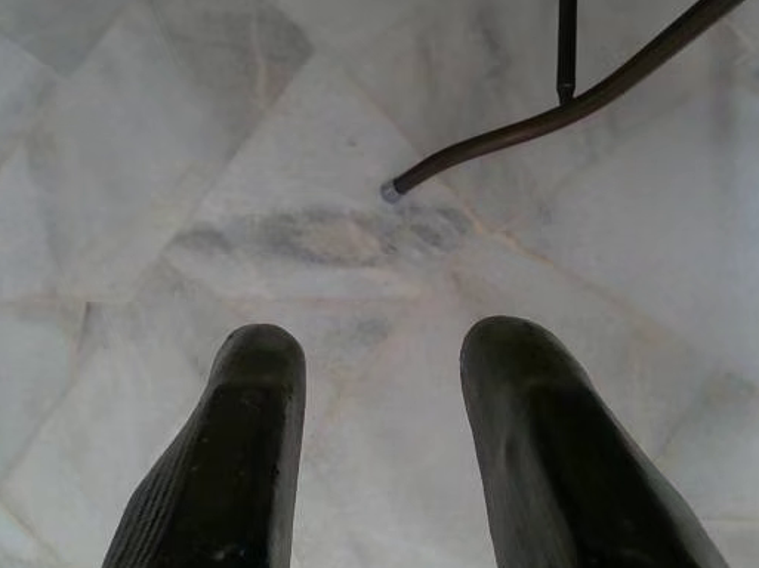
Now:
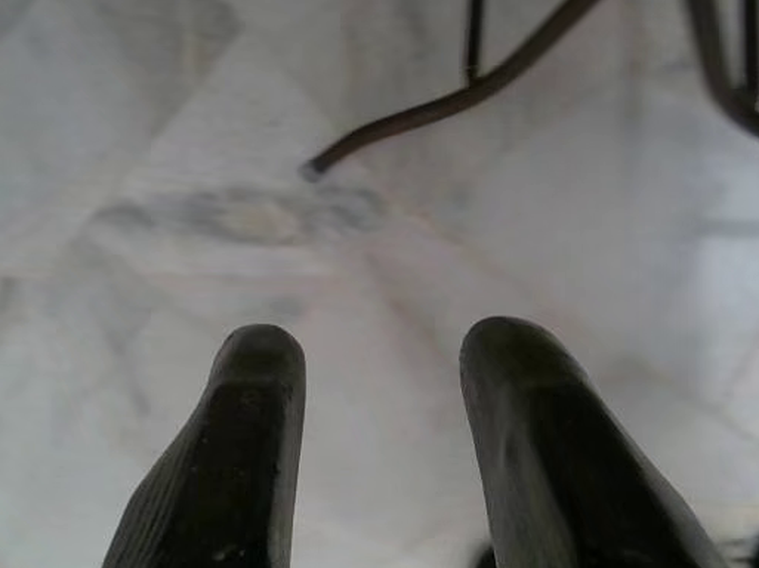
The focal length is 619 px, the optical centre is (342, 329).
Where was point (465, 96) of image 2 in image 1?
[554, 115]
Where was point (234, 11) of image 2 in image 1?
[305, 32]
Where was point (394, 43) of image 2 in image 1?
[468, 59]
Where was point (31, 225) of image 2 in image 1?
[111, 251]
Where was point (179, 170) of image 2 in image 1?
[256, 194]
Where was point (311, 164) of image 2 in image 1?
[390, 185]
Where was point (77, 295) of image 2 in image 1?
[159, 319]
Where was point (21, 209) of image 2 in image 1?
[101, 235]
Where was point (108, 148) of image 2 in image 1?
[185, 173]
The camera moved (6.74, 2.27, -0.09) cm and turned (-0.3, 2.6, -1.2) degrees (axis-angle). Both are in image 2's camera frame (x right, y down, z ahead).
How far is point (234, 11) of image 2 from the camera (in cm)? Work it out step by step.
Same point in image 1: (305, 32)
Lens distortion: small
Without the rotation = (305, 32) rotated by (0.3, -2.6, 1.2) degrees = (283, 26)
Parallax in x = 283 - 234 = 49 px
Pixels from centre = 283 - 342 = -59 px
Depth = (focal length * move right - pixels from centre * move ahead) / parallax = (619 * 6.74 - (-59) * (-0.09)) / 49 = (4172.06 - 5.31) / 49 = 4166.75 / 49 = 85.0 cm
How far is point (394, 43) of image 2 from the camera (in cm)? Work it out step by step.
Same point in image 1: (468, 59)
Lens distortion: small
Without the rotation = (468, 59) rotated by (0.3, -2.6, 1.2) degrees = (445, 60)
Parallax in x = 445 - 394 = 51 px
Pixels from centre = 445 - 342 = 103 px
Depth = (focal length * move right - pixels from centre * move ahead) / parallax = (619 * 6.74 - 103 * (-0.09)) / 51 = (4172.06 - (-9.27)) / 51 = 4181.33 / 51 = 82.0 cm
